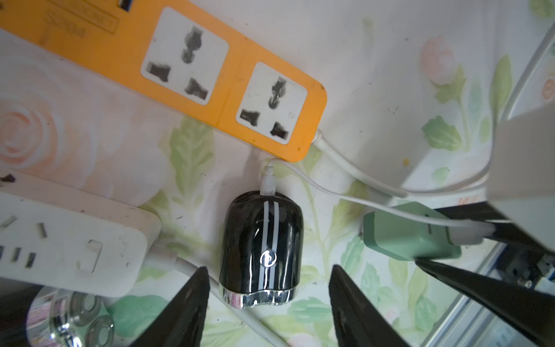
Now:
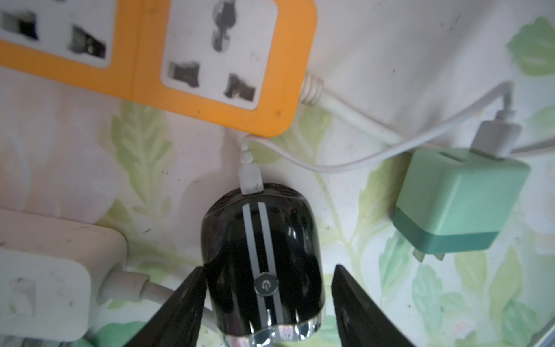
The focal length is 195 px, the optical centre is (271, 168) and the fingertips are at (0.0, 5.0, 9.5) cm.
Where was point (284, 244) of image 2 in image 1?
[285, 233]
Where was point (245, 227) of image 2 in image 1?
[263, 216]
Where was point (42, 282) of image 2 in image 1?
[108, 244]
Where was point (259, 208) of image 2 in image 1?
[274, 206]
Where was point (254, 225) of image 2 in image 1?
[269, 216]
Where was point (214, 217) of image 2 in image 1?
[238, 208]
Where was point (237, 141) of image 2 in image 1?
[258, 159]
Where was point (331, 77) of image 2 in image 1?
[325, 129]
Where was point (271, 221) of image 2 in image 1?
[280, 216]
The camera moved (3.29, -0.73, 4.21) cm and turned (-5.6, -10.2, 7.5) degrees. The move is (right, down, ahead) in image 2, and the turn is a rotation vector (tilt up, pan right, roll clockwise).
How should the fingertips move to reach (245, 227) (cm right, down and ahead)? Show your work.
Same point in image 1: (263, 216)
Lens distortion: small
Corrected for the turn = (263, 216) rotated by (5.6, 10.2, -7.5) degrees = (303, 195)
Disparity in x = 303 − 245 = 58 px
Pixels from centre = 303 − 271 = 32 px
Depth = (focal length × move right − pixels from centre × move ahead) / disparity = (195 × 3.29 − 32 × 4.21) / 58 = (641.55 − 134.72) / 58 = 506.83 / 58 = 8.7 cm
Right of the camera = (x − centre x) × depth / focal length = (245 − 271) × 8.7 / 195 = -1.2 cm
Down from the camera = (y − centre y) × depth / focal length = (227 − 168) × 8.7 / 195 = 2.6 cm
Offset = (right, down, depth) − fingertips = (-1.2, 2.6, 8.7) − (0.0, 5.0, 9.5) = (-1.2, -2.4, -0.8) cm
Between the fingers? no
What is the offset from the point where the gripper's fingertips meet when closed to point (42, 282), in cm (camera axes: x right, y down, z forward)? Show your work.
Same point in image 1: (108, 244)
Lens distortion: small
Corrected for the turn = (108, 244) rotated by (5.6, 10.2, -7.5) degrees = (172, 231)
Disparity in x = 172 − 42 = 130 px
Pixels from centre = 172 − 271 = -99 px
Depth = (focal length × move right − pixels from centre × move ahead) / disparity = (195 × 3.29 − (-99) × 4.21) / 130 = (641.55 − (-416.79)) / 130 = 1058.34 / 130 = 8.1 cm
Right of the camera ≈ -9.5 cm
Down from the camera ≈ 4.5 cm
Offset = (right, down, depth) − fingertips = (-9.5, 4.5, 8.1) − (0.0, 5.0, 9.5) = (-9.5, -0.5, -1.4) cm
Between the fingers? no
